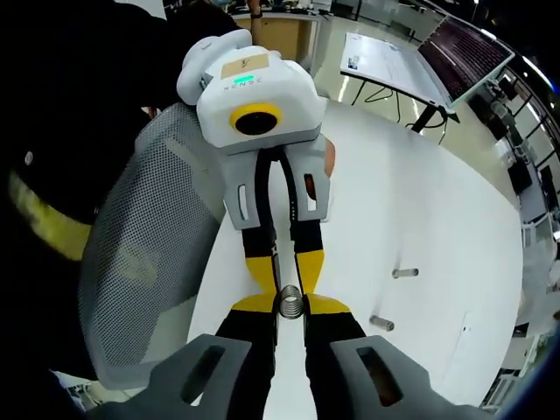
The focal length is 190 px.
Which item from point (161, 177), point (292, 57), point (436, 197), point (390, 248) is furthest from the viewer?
point (292, 57)

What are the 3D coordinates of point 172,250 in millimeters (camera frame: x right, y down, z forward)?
(-170, 54, 234)

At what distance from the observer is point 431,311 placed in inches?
9.50

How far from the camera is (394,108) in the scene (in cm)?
152.6

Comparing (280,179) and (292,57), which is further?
(292,57)

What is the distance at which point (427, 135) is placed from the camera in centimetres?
146.0

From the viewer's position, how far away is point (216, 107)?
73 millimetres

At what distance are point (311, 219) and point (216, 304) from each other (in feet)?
0.715

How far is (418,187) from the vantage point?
1.067 ft

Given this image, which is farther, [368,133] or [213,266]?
[368,133]

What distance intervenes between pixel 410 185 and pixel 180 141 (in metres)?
0.421

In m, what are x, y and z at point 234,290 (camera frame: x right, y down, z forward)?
(-0.079, 0.116, 0.256)

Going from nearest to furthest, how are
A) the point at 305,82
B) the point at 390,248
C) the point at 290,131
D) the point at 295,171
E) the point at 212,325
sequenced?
the point at 305,82
the point at 290,131
the point at 295,171
the point at 212,325
the point at 390,248

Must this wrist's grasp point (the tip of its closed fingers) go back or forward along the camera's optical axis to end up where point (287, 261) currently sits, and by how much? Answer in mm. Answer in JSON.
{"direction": "forward", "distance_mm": 147}

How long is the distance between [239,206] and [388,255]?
0.866ft

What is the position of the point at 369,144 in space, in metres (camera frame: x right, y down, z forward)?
(0.177, -0.150, 0.354)

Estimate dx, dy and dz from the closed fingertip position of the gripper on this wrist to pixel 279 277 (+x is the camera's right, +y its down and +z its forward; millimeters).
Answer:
(-11, -9, 23)

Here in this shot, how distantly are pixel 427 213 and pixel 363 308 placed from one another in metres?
0.236

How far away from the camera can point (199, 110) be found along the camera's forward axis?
7.5cm

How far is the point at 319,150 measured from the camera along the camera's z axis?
13.0 centimetres

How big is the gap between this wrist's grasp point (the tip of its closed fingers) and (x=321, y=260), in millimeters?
36

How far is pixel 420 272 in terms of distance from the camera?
10.54 inches

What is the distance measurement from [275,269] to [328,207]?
0.200ft

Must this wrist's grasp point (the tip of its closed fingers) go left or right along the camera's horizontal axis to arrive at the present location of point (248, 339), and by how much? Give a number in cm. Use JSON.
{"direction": "left", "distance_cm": 1.9}

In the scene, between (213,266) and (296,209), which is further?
(213,266)

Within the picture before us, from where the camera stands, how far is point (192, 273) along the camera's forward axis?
28.2 cm
